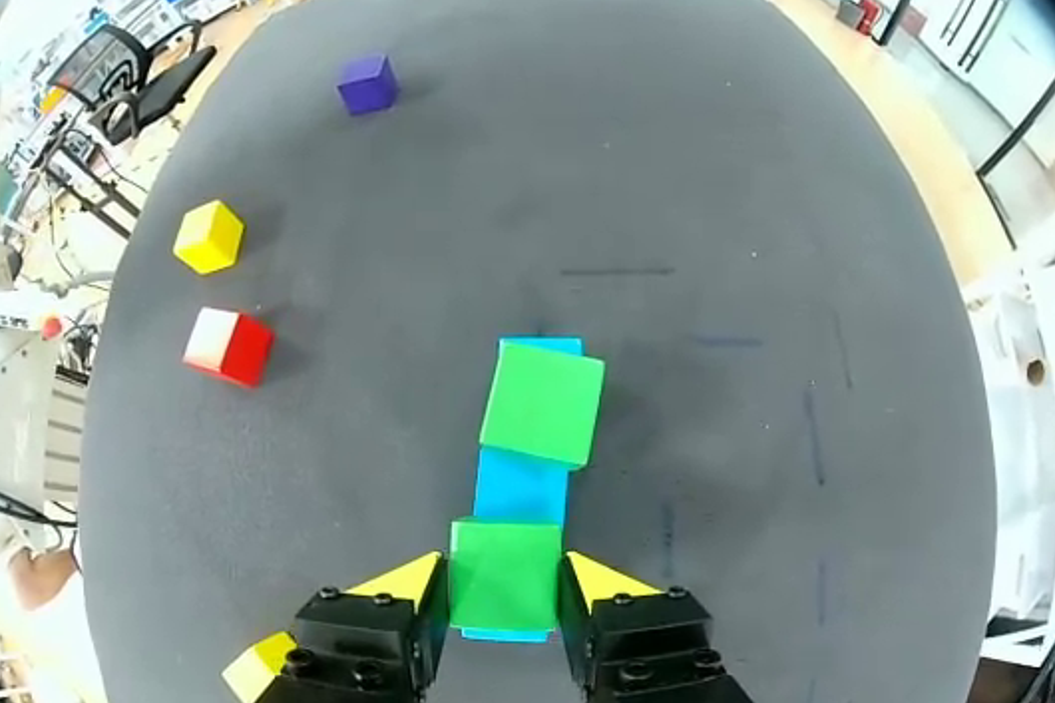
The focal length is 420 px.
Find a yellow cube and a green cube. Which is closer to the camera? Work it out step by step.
Yellow cube: at (211, 232), depth ≈ 17.3 cm
Green cube: at (542, 401), depth ≈ 11.4 cm
Depths: 11.4 < 17.3
Answer: green cube
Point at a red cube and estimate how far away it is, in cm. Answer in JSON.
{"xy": [229, 345], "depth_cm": 15.6}
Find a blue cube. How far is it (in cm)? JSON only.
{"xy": [371, 90], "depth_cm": 20.2}
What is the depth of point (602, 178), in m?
0.197
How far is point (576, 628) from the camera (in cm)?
8.2
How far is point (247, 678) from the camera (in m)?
0.121
